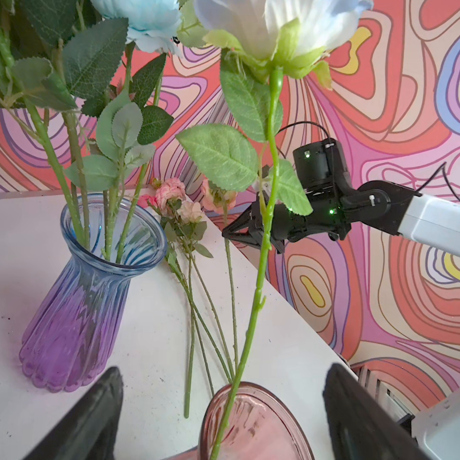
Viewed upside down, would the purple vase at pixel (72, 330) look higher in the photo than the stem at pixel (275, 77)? yes
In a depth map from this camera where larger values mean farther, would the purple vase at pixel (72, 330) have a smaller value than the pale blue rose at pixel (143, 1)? no
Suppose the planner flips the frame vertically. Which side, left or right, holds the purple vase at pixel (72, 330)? left
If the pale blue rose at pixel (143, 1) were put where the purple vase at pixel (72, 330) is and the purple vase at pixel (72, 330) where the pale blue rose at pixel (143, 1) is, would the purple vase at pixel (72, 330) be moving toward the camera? yes
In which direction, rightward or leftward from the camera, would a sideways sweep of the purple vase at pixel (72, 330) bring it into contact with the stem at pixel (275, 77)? rightward
